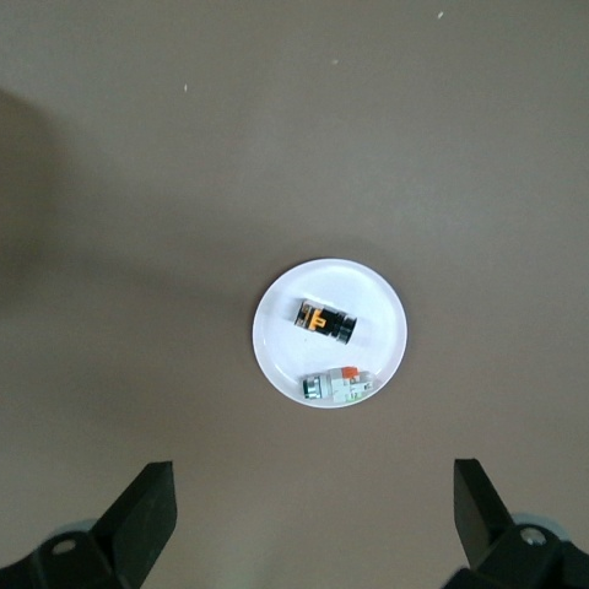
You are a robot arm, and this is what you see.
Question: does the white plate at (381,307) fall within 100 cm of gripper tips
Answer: Yes

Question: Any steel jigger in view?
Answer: No

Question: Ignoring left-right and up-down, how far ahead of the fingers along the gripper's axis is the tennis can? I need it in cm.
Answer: Not in frame

